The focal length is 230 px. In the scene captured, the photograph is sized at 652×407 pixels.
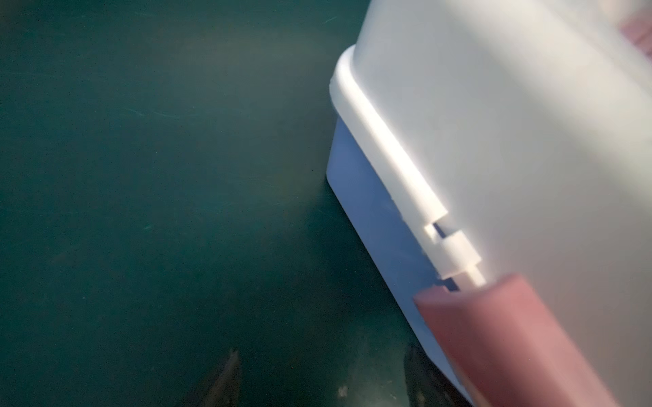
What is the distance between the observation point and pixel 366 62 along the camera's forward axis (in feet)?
0.301

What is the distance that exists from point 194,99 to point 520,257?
8.63 inches

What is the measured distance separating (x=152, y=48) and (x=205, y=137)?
0.100 m

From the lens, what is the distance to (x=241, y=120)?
0.180m

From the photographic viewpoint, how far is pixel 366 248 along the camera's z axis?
0.153 meters

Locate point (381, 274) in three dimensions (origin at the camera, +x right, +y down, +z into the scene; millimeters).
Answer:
(39, 33, 149)

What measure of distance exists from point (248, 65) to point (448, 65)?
19.3cm

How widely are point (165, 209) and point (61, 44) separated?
0.165 m

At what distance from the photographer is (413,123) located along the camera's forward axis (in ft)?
0.269

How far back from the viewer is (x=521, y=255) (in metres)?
0.065

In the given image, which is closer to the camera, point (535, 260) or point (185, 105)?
point (535, 260)

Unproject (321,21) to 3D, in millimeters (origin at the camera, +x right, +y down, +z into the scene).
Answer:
(-1, -200, 245)

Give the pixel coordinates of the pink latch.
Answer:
(511,345)

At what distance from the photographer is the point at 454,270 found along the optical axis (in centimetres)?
7.9

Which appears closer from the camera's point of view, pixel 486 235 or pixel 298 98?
pixel 486 235

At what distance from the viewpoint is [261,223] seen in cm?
15.3

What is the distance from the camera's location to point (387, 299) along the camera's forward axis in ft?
0.483

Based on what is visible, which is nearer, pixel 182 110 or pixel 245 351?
pixel 245 351
